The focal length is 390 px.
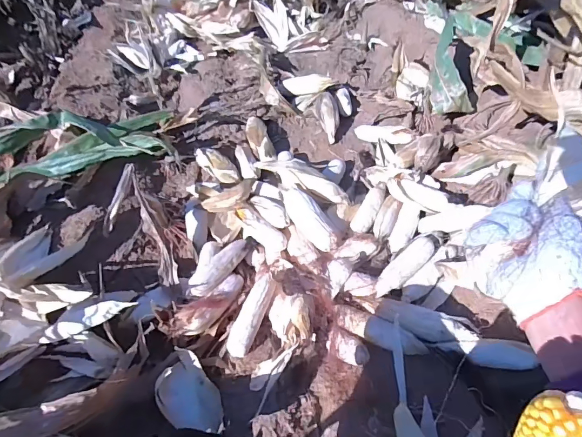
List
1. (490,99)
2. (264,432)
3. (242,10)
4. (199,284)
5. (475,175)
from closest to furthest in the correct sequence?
(264,432) → (199,284) → (475,175) → (490,99) → (242,10)

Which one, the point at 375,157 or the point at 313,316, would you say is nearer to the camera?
the point at 313,316

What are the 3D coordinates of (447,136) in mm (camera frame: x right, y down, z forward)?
(471, -245, 1153)

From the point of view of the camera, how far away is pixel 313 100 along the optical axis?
1385 mm

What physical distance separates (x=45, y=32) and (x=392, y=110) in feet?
5.19

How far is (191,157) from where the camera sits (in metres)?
1.31

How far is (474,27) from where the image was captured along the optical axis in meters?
1.46

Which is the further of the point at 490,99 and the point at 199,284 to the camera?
the point at 490,99

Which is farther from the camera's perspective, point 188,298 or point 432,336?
point 188,298

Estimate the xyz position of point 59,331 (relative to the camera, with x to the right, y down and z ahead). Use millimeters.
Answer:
(-449, 219, 788)

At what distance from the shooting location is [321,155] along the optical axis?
1276 mm

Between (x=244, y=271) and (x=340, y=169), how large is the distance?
42.9 cm

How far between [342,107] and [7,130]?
1.00 metres

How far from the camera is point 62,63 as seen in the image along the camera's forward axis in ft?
5.55

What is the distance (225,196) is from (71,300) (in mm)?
431

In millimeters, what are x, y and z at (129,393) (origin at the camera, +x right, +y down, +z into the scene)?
(-307, 333, 765)

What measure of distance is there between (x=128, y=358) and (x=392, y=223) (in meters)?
0.68

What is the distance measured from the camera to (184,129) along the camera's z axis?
140.4 cm

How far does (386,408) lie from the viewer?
75.7 centimetres

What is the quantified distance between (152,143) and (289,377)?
2.492ft

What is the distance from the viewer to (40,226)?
3.527 feet

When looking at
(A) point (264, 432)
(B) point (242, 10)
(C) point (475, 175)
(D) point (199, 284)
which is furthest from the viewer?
(B) point (242, 10)

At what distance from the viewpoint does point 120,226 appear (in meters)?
1.04
